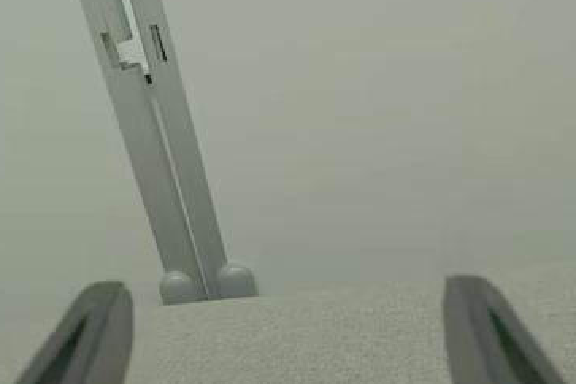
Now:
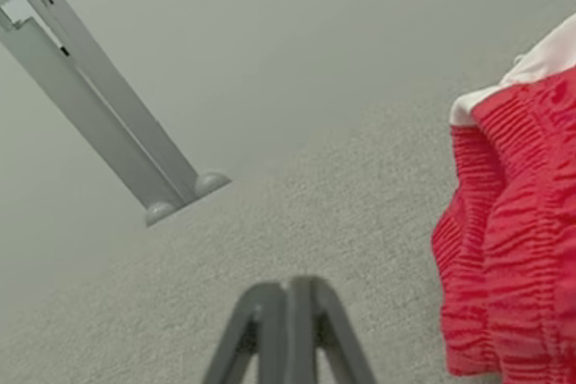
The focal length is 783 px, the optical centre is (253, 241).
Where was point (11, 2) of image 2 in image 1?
[128, 44]
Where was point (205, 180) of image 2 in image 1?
[230, 269]
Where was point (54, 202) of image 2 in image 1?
[82, 233]
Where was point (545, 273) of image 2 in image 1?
out of view
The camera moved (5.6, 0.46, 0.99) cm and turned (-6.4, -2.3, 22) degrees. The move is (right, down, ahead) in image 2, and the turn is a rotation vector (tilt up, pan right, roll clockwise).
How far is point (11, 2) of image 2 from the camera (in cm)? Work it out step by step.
Match in image 1: (128, 44)
Lens distortion: small
Without the rotation = (128, 44) rotated by (6.4, 2.3, -22) degrees = (73, 10)
Disparity in x = 73 - 11 = 62 px
Pixels from centre = 73 - 253 = -180 px
Depth = (focal length · move right - pixels from centre · move ahead) / disparity = (783 · 5.6 - (-180) · 0.99) / 62 = (4384.8 - (-178.2)) / 62 = 4563 / 62 = 73.6 cm
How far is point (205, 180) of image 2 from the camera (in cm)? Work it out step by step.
Match in image 1: (230, 269)
Lens distortion: small
Without the rotation = (230, 269) rotated by (6.4, 2.3, -22) degrees = (256, 184)
Disparity in x = 256 - 205 = 51 px
Pixels from centre = 256 - 253 = 3 px
Depth = (focal length · move right - pixels from centre · move ahead) / disparity = (783 · 5.6 - 3 · 0.99) / 51 = (4384.8 - 2.97) / 51 = 4381.83 / 51 = 85.9 cm
